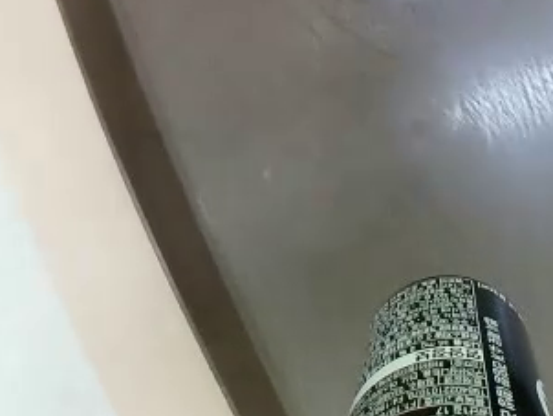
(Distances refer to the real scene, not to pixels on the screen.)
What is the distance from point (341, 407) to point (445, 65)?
0.647ft

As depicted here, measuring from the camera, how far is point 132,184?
34.3 centimetres

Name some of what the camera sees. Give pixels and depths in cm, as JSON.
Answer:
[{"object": "held can", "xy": [445, 376], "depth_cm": 13.4}]

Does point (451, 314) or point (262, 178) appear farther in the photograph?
point (262, 178)

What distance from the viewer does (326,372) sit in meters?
0.364

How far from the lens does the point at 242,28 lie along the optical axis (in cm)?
33.9

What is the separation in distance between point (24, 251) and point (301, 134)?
195 millimetres

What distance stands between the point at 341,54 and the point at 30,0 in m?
0.192

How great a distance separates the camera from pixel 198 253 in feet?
1.188

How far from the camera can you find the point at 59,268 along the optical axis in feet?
1.302

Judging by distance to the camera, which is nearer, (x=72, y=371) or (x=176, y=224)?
(x=176, y=224)

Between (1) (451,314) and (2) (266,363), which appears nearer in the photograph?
(1) (451,314)

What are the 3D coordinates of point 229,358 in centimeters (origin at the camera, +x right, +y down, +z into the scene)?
(-2.7, 8.2, 35.9)

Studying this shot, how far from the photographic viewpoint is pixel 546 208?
1.040ft

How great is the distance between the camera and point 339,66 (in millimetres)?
330

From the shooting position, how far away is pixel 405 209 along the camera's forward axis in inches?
13.19

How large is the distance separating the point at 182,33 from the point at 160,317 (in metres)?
0.161

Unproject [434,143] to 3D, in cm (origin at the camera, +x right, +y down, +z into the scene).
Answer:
(7.8, -3.3, 32.5)
